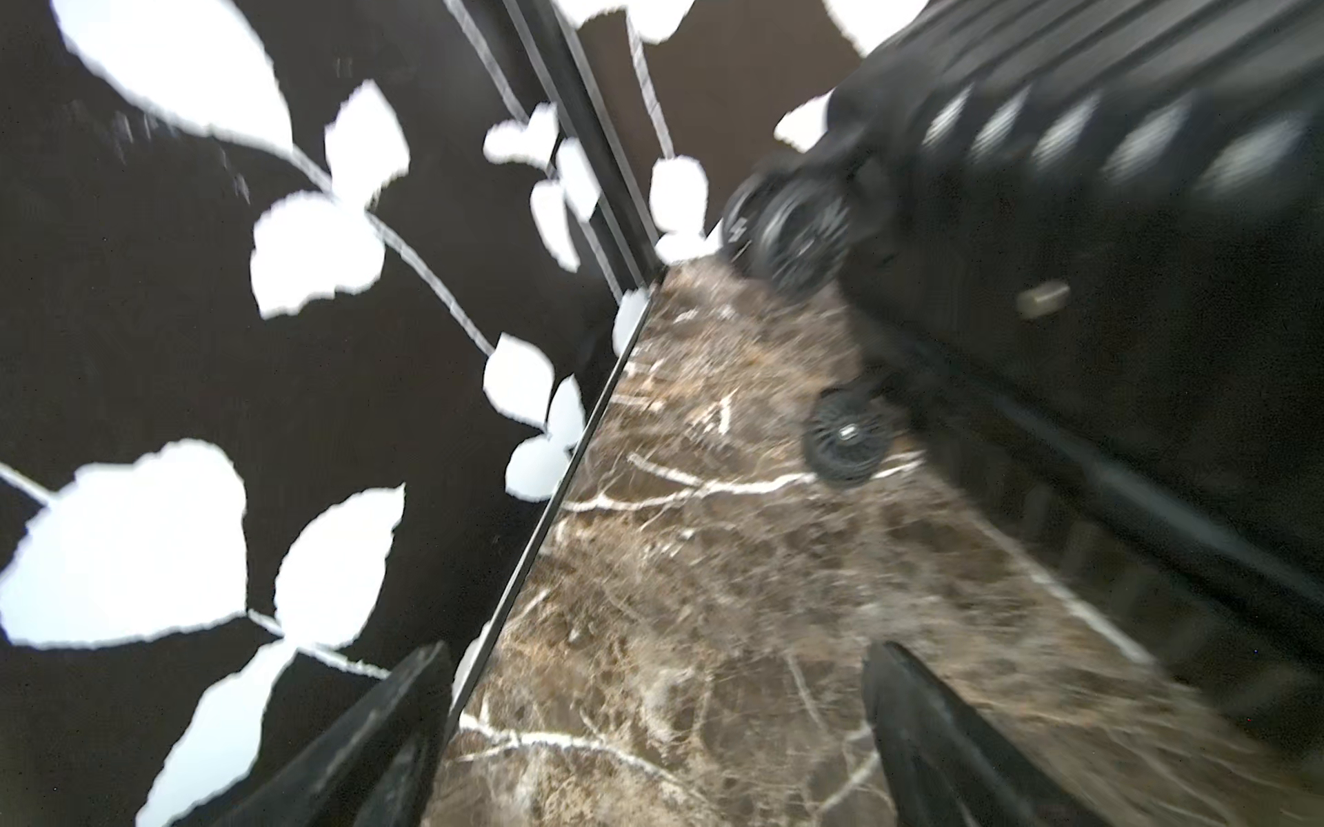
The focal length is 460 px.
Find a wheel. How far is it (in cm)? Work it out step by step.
Pixel: (848, 435)
Edges: (826, 482), (866, 395)
Size in the image = √((866 - 826)² + (482 - 395)²) = 96 px
Actual size ≈ 5.9 cm
Depth = focal length · actual size / size in the image = 460 · 5.9 / 96 = 28.3 cm
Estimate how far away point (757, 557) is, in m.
0.315
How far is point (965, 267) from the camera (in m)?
0.178
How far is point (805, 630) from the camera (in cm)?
27.5
